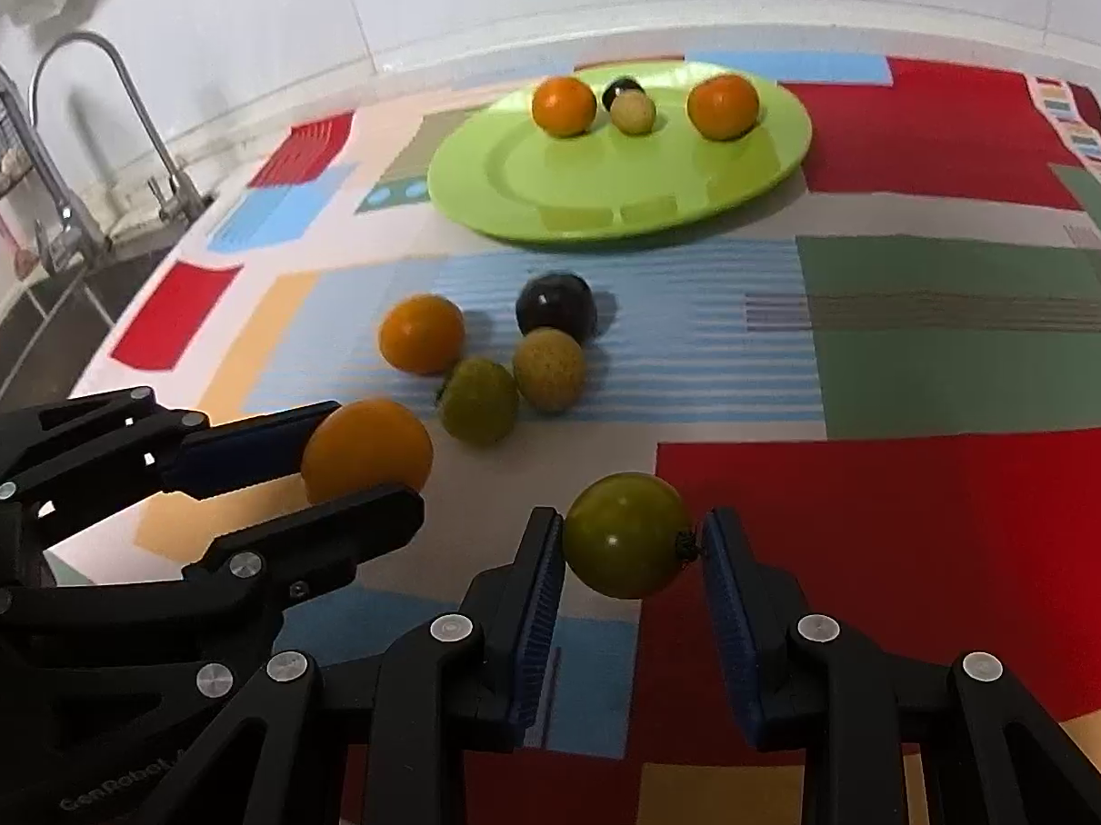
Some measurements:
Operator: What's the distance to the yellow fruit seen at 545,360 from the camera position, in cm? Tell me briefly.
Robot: Looks like 18.4 cm.
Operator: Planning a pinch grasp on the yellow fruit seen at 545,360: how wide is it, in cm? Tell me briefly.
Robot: Just about 2.4 cm.
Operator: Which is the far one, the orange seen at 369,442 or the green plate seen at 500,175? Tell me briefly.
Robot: That's the green plate.
